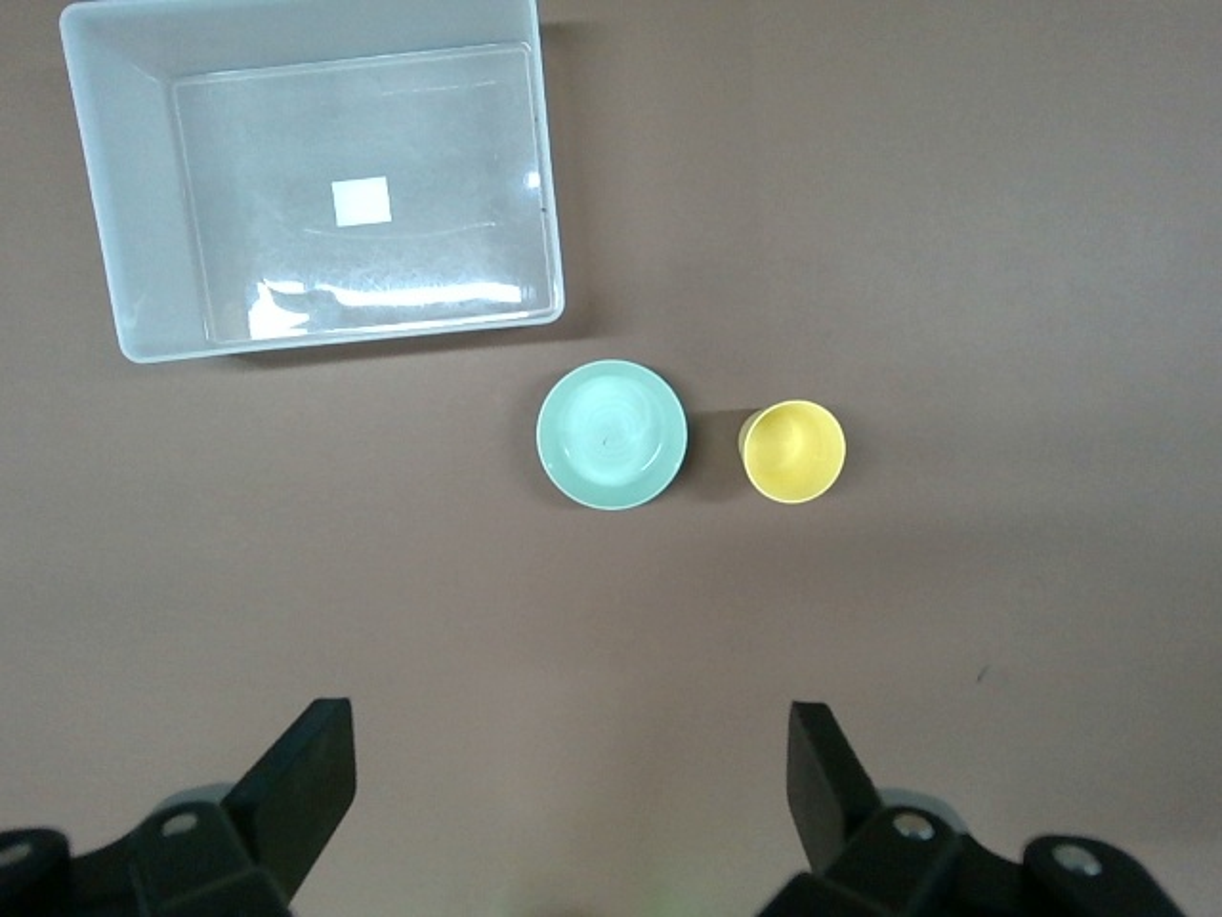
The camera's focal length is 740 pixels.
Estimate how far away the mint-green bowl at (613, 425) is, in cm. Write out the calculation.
Real span: about 12.3 cm
Opposite edges: (611, 360), (611, 509)
Span in the image = 509 - 360 = 149 px
Depth = focal length * real span / span in the image = 740 * 12.3 / 149 = 61.1 cm
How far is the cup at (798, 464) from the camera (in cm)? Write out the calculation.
Real span: about 8.2 cm
Opposite edges: (778, 403), (810, 500)
Span in the image = sqrt((810 - 778)^2 + (500 - 403)^2) = 102 px
Depth = focal length * real span / span in the image = 740 * 8.2 / 102 = 59.5 cm
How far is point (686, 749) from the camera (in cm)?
67.1
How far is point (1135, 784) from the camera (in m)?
0.679
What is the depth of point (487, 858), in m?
0.685
